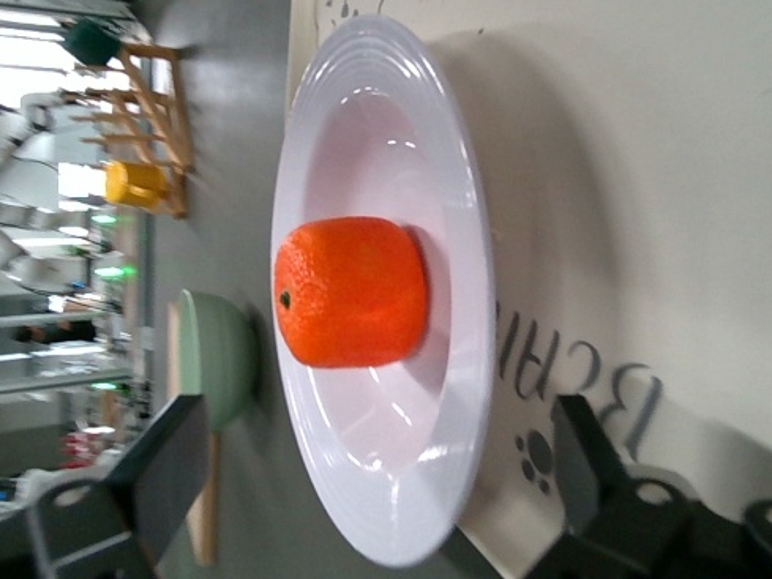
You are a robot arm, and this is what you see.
How far forward is the orange, measured from the fingertips along where the gripper points? In cm, please.
=> 7.2 centimeters
alignment move for the orange? In cm, please.
=> left: 1.0 centimeters; up: 1.7 centimeters
